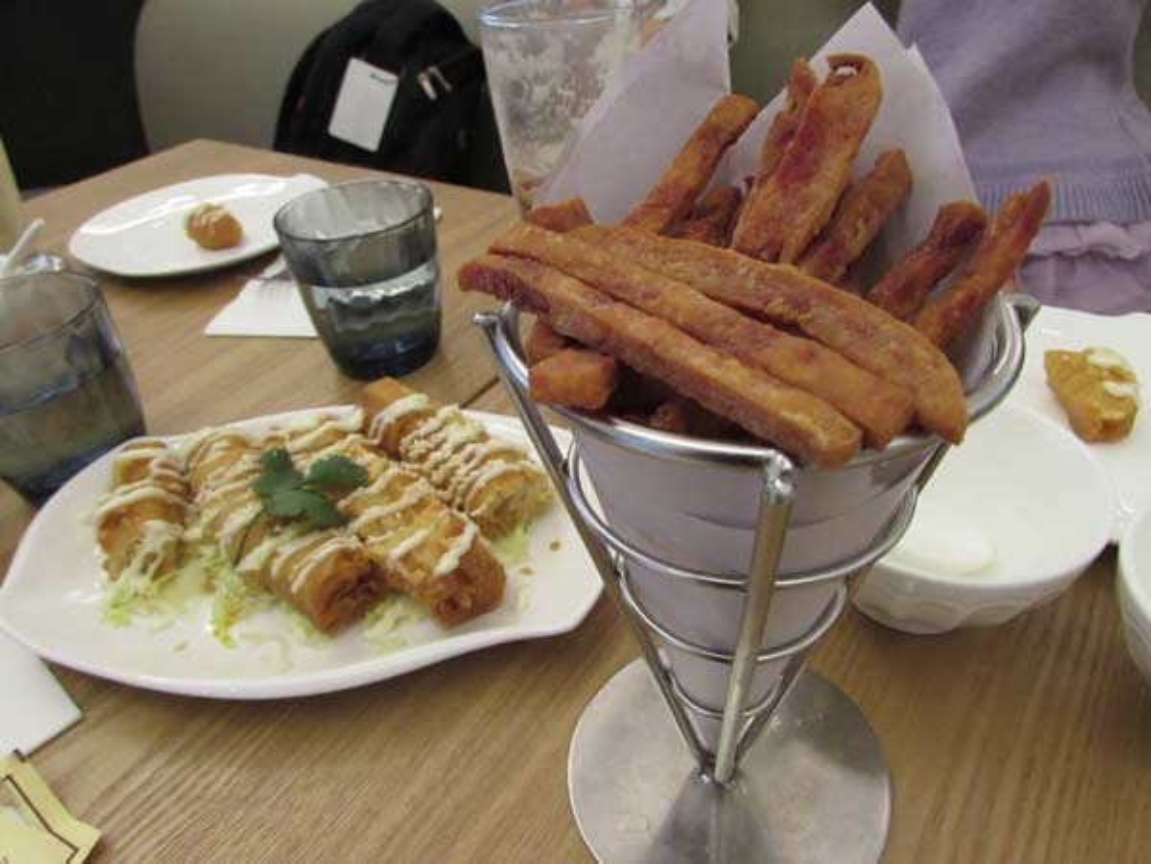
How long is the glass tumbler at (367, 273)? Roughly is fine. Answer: 4 inches.
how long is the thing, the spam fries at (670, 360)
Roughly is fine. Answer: 4 inches.
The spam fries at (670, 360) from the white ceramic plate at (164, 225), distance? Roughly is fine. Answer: 22 inches.
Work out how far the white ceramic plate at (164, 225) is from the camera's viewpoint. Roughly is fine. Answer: 29 inches.
